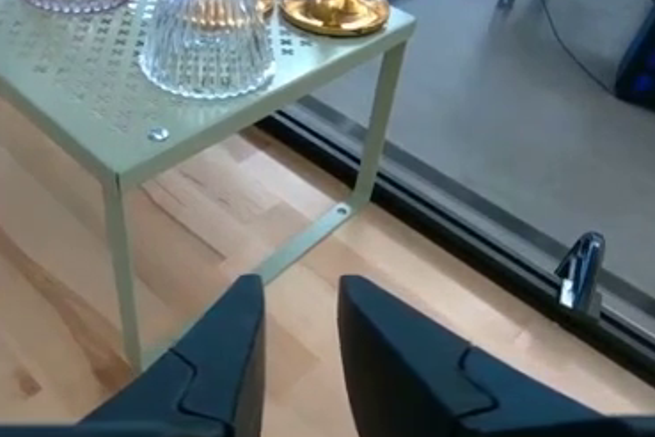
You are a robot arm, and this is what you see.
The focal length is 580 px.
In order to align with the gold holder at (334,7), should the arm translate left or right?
The gold holder at (334,7)? right.
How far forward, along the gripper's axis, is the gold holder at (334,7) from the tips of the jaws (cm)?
Still 25.6 centimetres.
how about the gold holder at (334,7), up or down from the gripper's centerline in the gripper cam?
Direction: up.
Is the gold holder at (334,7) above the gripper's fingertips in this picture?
Yes.
